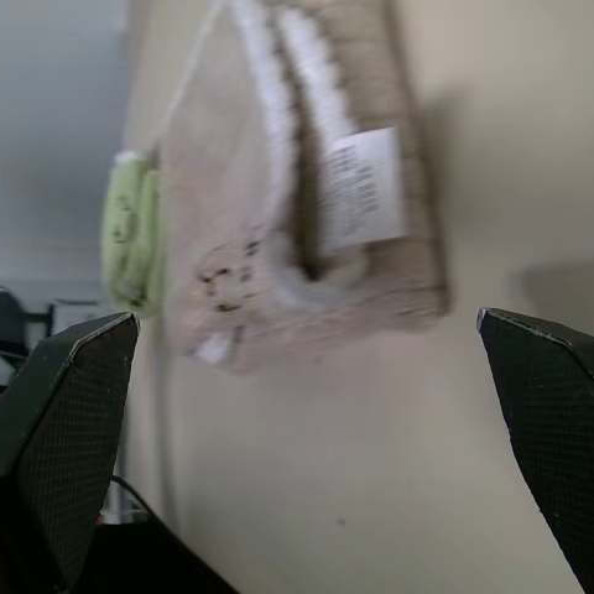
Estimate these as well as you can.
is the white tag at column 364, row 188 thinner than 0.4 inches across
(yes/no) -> No
